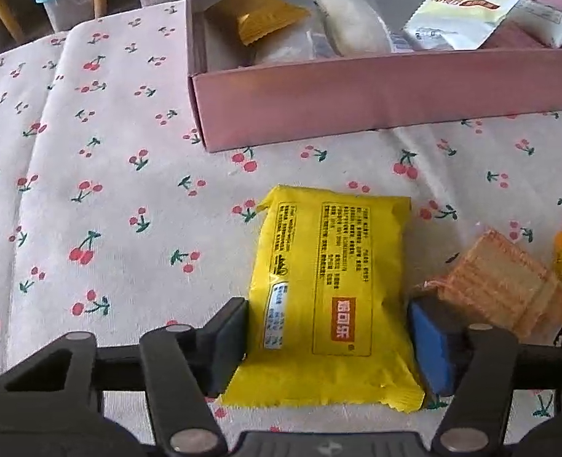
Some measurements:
Please tell me the depth of the surface at <5, 10> as seen from the camera.
Answer:
0.888 m
How far from the pink box @ <394, 90> is the surface at <92, 255>?
Answer:
0.158 m
Find the distance between the surface at <324, 127> and the camera.
Answer:
0.218 m
